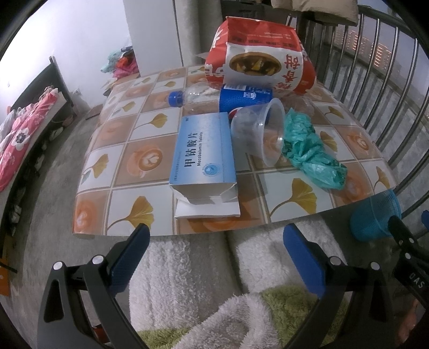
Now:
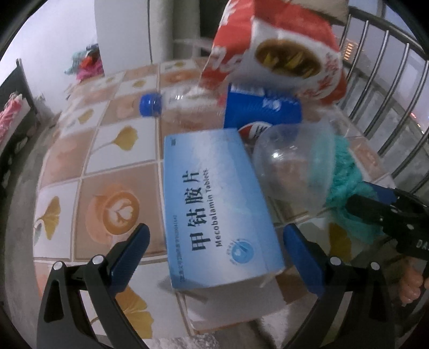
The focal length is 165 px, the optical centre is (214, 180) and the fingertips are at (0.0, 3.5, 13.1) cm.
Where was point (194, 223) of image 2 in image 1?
[188, 155]
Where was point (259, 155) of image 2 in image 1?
[233, 124]
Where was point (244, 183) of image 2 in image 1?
[222, 139]
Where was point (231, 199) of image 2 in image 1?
[212, 145]
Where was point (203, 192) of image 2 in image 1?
[197, 142]
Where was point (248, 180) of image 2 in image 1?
[225, 137]
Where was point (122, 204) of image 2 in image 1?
[152, 155]
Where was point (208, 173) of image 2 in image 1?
[202, 133]
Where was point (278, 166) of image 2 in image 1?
[244, 130]
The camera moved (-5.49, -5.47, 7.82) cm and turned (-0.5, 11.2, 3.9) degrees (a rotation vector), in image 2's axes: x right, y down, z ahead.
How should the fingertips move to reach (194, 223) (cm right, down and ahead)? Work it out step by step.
In image 1: (188, 155)
Lens distortion: small
Without the rotation = (188, 155) rotated by (0.5, -11.2, -3.9) degrees = (152, 155)
Shift in y = 155 - 223 = -68 px
Pixels from centre = 155 - 180 = -25 px
Depth = (focal length * move down - pixels from centre * move ahead) / shift = (165 * (-5.47) - (-25) * 7.82) / (-68) = (-902.55 - (-195.5)) / (-68) = -707.05 / (-68) = 10.4 cm
Right of the camera = (x - centre x) * depth / focal length = (194 - 214) * 10.4 / 165 = -1.3 cm
Down from the camera = (y - centre y) * depth / focal length = (223 - 180) * 10.4 / 165 = 2.7 cm
From the fingertips = (right, down, depth) - fingertips = (-1.3, 2.7, 10.4) - (0.0, 3.5, 13.1) = (-1.3, -0.8, -2.7) cm
If I closed now, would that point be between the fingertips? maybe
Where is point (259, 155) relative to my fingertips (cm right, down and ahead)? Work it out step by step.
In image 1: (233, 124)
Lens distortion: small
Without the rotation = (233, 124) rotated by (0.5, -11.2, -3.9) degrees = (197, 122)
Shift in x = 197 - 259 = -62 px
Pixels from centre = 197 - 214 = -17 px
Depth = (focal length * move right - pixels from centre * move ahead) / shift = (165 * (-5.49) - (-17) * 7.82) / (-62) = (-905.85 - (-132.94)) / (-62) = -772.91 / (-62) = 12.5 cm
Right of the camera = (x - centre x) * depth / focal length = (259 - 214) * 12.5 / 165 = 3.4 cm
Down from the camera = (y - centre y) * depth / focal length = (155 - 180) * 12.5 / 165 = -1.9 cm
From the fingertips = (right, down, depth) - fingertips = (3.4, -1.9, 12.5) - (0.0, 3.5, 13.1) = (3.4, -5.4, -0.6) cm
If I closed now, would that point be between the fingertips? no
